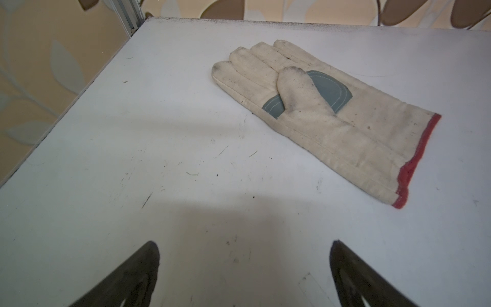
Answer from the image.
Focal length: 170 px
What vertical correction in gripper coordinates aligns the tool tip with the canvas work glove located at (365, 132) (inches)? up: 1.0 inches
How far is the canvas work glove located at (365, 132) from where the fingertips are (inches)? 6.5 inches
